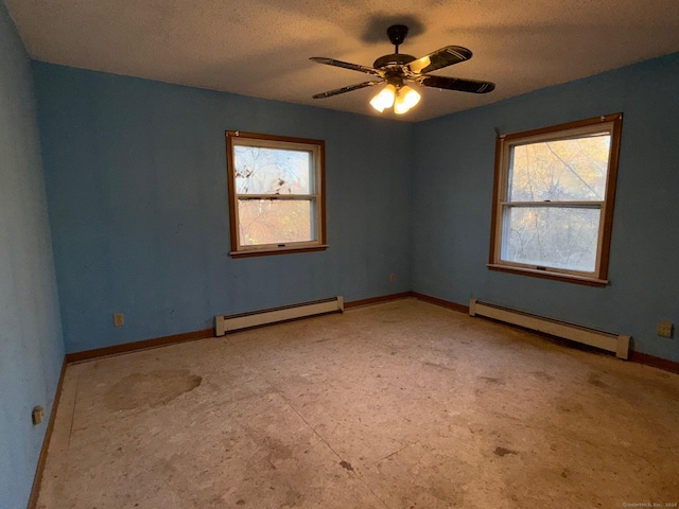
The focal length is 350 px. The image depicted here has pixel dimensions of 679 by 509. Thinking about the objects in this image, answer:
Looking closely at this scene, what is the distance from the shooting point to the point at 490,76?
10.1 feet

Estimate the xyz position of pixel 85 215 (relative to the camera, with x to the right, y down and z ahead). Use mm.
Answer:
(-2112, -322, 2939)

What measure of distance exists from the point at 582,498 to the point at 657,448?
70 centimetres

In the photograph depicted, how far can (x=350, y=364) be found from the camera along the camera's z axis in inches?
117

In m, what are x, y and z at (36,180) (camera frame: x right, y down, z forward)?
(-2.10, -0.51, 2.45)

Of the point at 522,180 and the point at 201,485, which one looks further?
the point at 522,180

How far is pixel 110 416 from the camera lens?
2246 millimetres

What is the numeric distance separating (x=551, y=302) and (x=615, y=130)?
163 centimetres

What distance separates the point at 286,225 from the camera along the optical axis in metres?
4.04

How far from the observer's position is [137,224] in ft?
10.4

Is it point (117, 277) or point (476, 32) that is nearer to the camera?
point (476, 32)

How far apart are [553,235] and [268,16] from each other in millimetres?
3189

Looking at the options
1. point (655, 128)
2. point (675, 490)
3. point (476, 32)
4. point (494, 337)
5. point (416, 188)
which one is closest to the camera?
point (675, 490)

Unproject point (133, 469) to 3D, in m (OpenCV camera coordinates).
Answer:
(-1.05, 1.09, 1.80)

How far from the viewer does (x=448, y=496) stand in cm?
160

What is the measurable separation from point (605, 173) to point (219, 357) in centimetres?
377

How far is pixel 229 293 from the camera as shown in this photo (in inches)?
145

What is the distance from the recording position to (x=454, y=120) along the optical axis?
14.1 ft

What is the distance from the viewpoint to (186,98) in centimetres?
327

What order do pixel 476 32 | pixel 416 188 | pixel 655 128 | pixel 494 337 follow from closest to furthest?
pixel 476 32 < pixel 655 128 < pixel 494 337 < pixel 416 188

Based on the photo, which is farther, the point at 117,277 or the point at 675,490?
the point at 117,277

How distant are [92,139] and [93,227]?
0.72m

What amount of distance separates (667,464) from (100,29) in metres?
4.03
